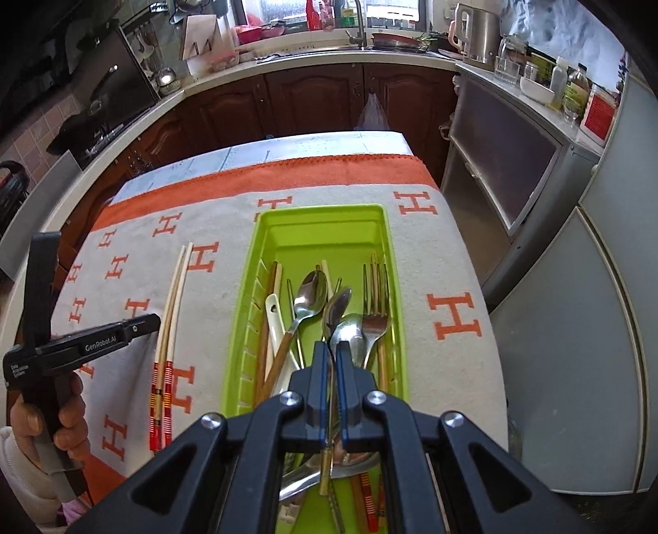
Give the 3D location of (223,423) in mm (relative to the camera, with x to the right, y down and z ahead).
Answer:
(-34, 44, 66)

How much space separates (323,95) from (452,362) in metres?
0.981

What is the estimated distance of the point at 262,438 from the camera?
0.060 meters

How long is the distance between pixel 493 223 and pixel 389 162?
0.522m

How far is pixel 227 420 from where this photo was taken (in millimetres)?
71

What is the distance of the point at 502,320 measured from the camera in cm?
62.7

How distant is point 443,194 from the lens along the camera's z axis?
1.042 m

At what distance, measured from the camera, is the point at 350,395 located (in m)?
0.081

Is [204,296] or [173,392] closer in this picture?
[173,392]

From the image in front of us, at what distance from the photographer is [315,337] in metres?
0.206

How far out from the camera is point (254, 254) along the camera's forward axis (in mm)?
208

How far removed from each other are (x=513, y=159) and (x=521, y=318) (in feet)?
1.391

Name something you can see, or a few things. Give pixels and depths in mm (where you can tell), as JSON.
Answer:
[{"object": "green tray", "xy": [321, 216], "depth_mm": 232}, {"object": "small metal spoon", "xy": [336, 306], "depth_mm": 135}, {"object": "larger metal spoon", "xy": [350, 333]}]

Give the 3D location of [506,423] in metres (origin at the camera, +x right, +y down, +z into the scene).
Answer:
(0.149, 0.118, 0.149)

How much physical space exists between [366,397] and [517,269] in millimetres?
726

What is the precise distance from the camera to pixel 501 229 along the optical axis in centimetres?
60.1

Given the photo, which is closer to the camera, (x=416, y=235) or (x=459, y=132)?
(x=416, y=235)
